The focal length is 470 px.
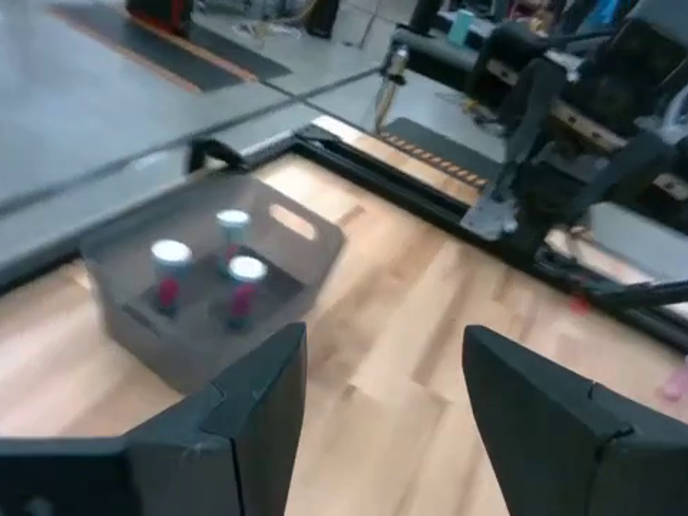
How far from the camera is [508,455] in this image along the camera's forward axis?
0.273 ft

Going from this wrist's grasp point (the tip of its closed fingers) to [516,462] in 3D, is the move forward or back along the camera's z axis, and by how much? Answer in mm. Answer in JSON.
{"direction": "back", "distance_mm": 29}

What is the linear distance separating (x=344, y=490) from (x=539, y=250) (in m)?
0.445

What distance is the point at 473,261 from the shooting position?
0.632 m

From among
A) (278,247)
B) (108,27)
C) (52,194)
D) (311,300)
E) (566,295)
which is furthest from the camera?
(108,27)

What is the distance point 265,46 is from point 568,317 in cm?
392.7

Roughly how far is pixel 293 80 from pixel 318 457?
11.409 feet

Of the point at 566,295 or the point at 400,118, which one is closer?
the point at 566,295

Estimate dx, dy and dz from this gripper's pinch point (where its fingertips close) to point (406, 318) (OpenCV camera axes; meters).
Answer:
(0.058, 0.047, 0.398)

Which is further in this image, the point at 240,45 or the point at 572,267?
the point at 240,45

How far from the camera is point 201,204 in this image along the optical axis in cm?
44.5

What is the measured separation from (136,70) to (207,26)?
126.2 cm

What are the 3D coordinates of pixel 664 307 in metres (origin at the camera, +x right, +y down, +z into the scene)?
(0.447, 0.069, 0.640)

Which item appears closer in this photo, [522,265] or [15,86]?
[522,265]

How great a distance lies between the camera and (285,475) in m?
0.086

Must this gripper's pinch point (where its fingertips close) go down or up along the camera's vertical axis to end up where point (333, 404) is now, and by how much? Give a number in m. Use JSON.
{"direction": "down", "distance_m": 0.106}

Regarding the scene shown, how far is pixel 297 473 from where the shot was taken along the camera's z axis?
1.124ft

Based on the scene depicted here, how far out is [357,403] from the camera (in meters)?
0.405

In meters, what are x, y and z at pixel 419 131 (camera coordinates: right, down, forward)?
(0.538, -0.905, 3.322)

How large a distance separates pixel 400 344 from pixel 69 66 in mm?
3043

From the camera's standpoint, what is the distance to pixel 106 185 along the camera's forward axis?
198.3 cm

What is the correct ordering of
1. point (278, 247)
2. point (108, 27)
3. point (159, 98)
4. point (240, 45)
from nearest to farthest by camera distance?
point (278, 247) < point (159, 98) < point (108, 27) < point (240, 45)

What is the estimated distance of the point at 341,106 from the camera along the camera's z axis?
3.341 metres

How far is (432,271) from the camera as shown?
58.8 centimetres

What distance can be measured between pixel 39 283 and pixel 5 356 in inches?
3.15

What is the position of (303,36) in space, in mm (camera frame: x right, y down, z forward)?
(-387, -2101, 4411)

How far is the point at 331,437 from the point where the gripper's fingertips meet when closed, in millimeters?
292
